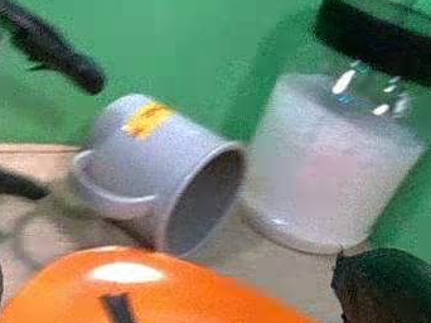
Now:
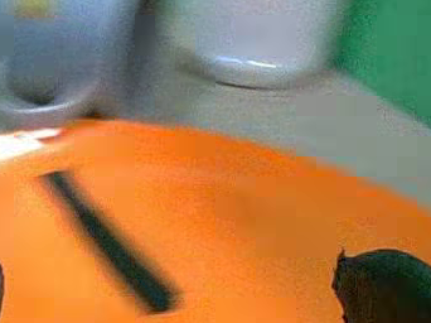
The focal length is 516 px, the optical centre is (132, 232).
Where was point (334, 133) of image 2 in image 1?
hidden
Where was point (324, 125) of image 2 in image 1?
hidden
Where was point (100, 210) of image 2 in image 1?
out of view
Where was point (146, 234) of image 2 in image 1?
out of view
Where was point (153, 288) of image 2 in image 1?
out of view
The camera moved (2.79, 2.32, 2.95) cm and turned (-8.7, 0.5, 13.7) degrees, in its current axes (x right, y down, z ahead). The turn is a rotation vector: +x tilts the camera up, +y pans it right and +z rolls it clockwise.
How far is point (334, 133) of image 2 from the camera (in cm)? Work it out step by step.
In image 1: hidden, so can't triangulate
Estimated depth ≈ 30.7 cm
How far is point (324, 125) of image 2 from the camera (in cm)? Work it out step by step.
In image 1: hidden, so can't triangulate
Estimated depth ≈ 31.2 cm
